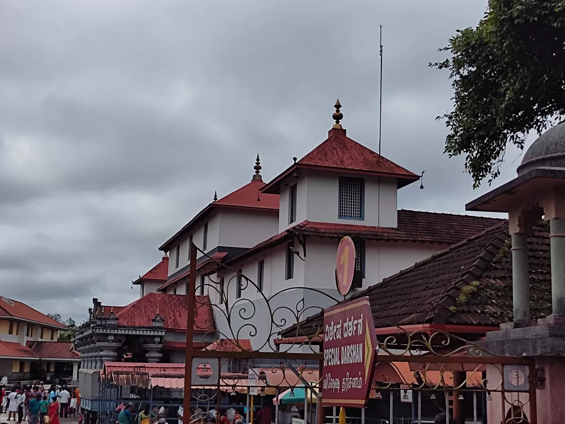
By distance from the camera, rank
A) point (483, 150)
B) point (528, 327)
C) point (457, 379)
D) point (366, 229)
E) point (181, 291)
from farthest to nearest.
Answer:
point (181, 291)
point (366, 229)
point (483, 150)
point (457, 379)
point (528, 327)

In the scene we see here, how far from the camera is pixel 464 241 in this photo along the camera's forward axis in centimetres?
1231

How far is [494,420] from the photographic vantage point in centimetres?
530

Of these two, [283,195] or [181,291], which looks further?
[181,291]

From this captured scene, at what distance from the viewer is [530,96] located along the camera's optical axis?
13906 millimetres

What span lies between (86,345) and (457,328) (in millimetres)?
27659

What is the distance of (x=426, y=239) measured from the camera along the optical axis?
23984 mm

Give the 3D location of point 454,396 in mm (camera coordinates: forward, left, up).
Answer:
(7359, -1820, -1951)

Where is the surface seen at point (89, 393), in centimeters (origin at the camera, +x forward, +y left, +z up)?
(2544, 708, -662)

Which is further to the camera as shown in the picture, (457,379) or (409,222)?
(409,222)

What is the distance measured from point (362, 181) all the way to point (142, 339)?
12.6 metres

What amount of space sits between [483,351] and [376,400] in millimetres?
14519

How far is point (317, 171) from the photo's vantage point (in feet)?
78.2

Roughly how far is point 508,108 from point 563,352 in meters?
10.4

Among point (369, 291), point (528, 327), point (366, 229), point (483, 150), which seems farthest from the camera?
point (366, 229)

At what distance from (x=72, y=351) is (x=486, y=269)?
60.0 metres

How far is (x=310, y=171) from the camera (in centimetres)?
2377

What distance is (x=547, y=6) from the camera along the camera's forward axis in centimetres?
1304

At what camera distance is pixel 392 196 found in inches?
968

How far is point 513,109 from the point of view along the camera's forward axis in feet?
46.5

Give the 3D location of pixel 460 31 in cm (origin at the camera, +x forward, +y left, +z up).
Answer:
(1545, -396, 401)

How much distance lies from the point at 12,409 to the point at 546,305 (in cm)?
2930

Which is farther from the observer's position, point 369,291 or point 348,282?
point 369,291
